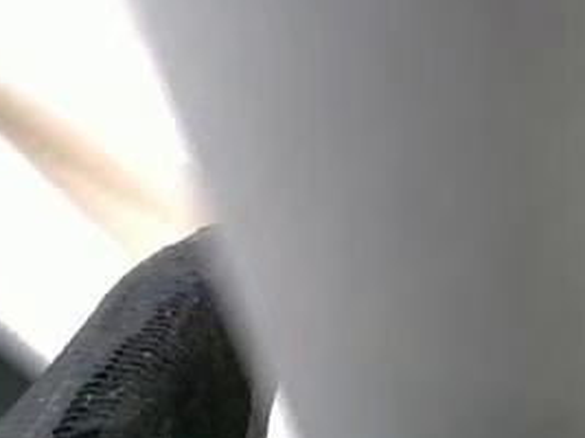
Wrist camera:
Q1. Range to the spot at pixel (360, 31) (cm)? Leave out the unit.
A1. 5

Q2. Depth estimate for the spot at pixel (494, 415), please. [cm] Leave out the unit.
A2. 6

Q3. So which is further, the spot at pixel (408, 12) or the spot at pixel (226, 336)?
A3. spot at pixel (226, 336)

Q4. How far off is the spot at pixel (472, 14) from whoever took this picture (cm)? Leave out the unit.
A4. 5

